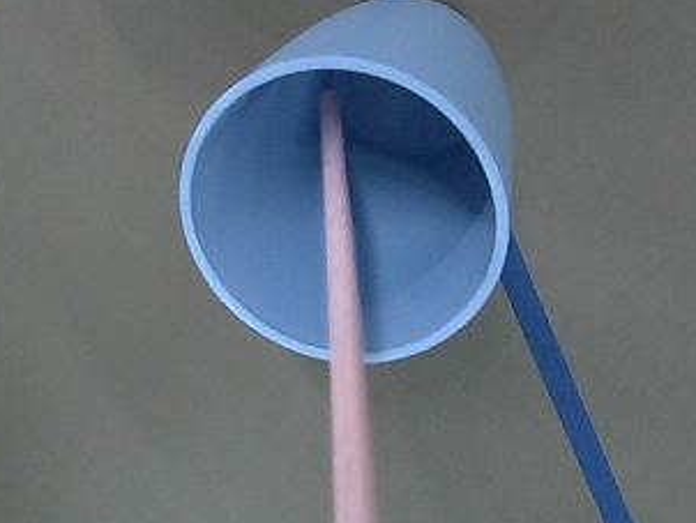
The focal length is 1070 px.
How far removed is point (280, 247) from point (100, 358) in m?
0.160

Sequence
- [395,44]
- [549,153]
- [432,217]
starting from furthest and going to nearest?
[549,153] > [432,217] > [395,44]

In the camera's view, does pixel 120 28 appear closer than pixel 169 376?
Yes

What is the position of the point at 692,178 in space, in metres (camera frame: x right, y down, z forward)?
(0.105, -0.026, 0.336)

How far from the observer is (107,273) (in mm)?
400

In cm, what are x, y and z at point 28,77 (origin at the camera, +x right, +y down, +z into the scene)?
(-11.2, -6.5, 36.8)

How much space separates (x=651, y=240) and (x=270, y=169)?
13.1cm

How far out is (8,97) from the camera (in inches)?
14.71

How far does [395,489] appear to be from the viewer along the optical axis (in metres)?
0.417

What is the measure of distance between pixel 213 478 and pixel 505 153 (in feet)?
0.758

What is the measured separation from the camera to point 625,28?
319 mm

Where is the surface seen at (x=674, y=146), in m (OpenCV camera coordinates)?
(0.099, -0.035, 0.332)

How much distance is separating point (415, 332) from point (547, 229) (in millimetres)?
105

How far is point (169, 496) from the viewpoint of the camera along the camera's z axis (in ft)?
1.462

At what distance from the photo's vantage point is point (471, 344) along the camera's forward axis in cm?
38.0

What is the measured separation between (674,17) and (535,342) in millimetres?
118

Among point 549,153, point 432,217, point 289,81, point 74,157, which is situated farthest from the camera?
point 74,157

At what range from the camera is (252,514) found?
44.0 centimetres

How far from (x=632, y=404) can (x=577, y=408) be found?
0.061ft

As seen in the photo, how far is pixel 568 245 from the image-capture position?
355 millimetres

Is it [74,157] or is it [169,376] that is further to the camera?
[169,376]

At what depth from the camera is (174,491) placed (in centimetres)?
44.4
